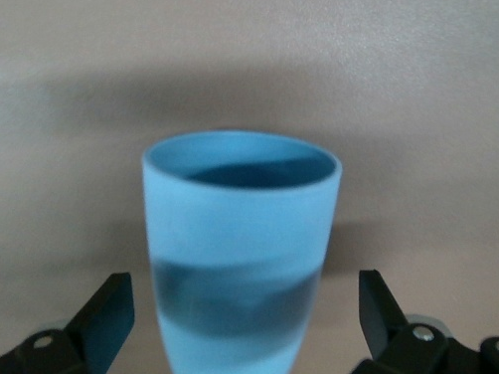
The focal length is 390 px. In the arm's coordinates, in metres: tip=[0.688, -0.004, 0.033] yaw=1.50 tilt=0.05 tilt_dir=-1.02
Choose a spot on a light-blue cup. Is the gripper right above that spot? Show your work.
Light-blue cup: pixel (240, 207)
Spot straight below the gripper: (246, 277)
Error right in the image ≈ 0.002 m
Error up in the image ≈ 0.042 m
Image right, in the arm's axes = (cos(yaw), sin(yaw)) = (cos(1.50), sin(1.50)) = (0.071, 0.997)
Image up, in the arm's axes = (-sin(yaw), cos(yaw)) = (-0.997, 0.071)
Move = error right · image right + error up · image up = 0.002 · (0.071, 0.997) + 0.042 · (-0.997, 0.071) = (-0.042, 0.005) m
Target = tip + move = (0.688, -0.004) + (-0.042, 0.005) = (0.646, 0.001) m
Length of the move = √((-0.042)² + 0.005²) = 0.042 m
Lined up (within 0.02 m)? 0.042 ≥ 0.02, so no
